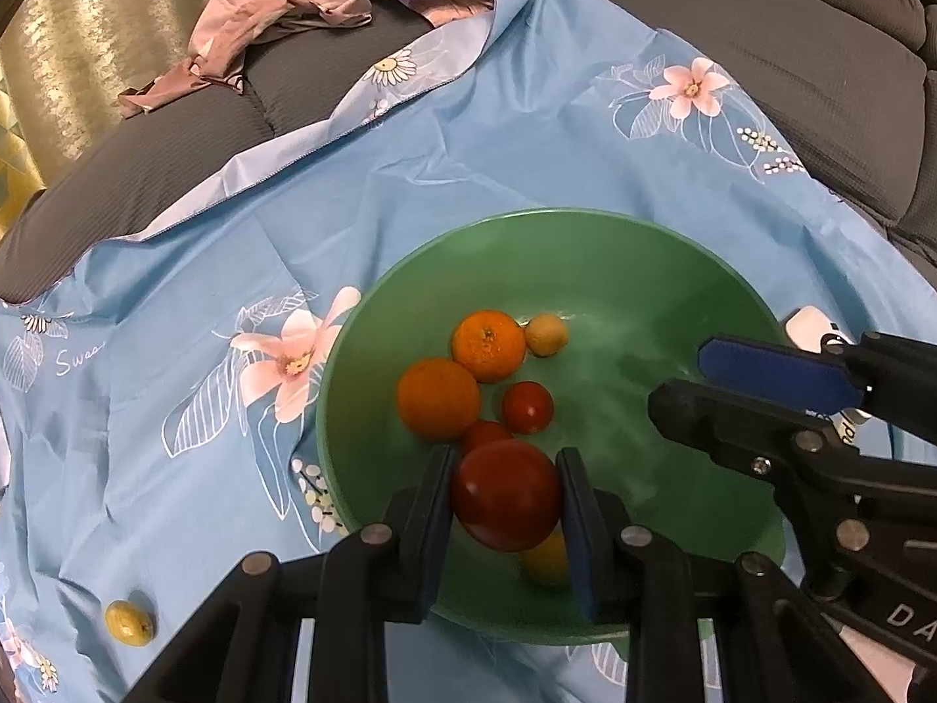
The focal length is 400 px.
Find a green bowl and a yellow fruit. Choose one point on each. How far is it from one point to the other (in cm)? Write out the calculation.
Green bowl: pixel (637, 294), depth ≈ 22.9 cm
Yellow fruit: pixel (546, 333), depth ≈ 23.8 cm
Gap across the image ≈ 5.9 cm
Depth gap = 23.8 − 22.9 = 0.9 cm
Distance = √(gap across the image² + depth gap²) = √(5.9² + 0.9²) = 6.0 cm
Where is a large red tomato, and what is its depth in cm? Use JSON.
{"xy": [506, 496], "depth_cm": 9.9}
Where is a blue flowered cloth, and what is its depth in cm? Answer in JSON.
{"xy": [217, 333], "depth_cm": 28.0}
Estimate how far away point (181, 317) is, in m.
0.30
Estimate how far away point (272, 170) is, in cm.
38.8
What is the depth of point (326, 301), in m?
0.28
